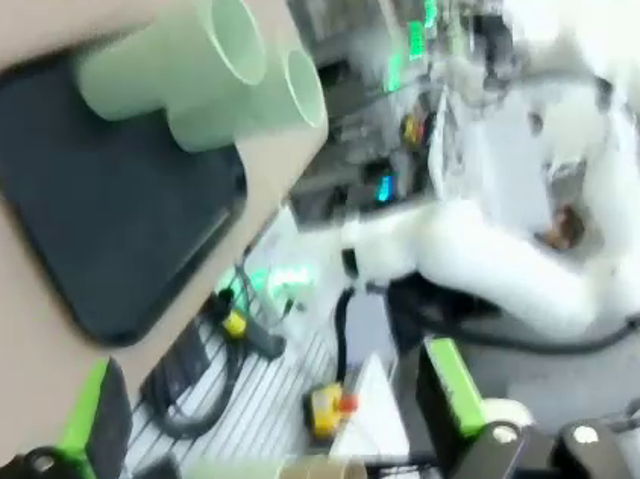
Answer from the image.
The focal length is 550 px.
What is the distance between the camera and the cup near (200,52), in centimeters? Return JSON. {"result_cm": 42.9}
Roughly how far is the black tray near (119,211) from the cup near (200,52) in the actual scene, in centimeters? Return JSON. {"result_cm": 18.0}
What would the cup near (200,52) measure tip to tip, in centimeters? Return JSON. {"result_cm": 17.7}
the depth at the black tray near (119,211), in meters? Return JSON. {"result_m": 0.515}
